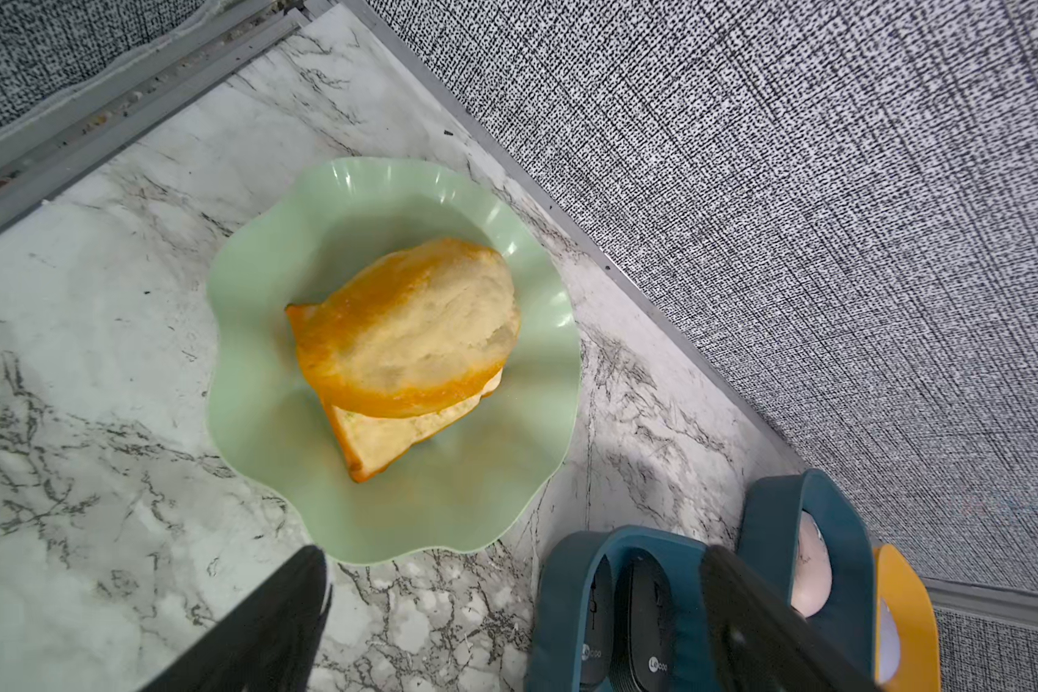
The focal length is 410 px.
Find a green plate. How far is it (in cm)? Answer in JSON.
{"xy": [360, 207], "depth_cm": 25.4}
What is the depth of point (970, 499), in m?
0.514
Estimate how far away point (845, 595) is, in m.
0.454
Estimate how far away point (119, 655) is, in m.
0.189
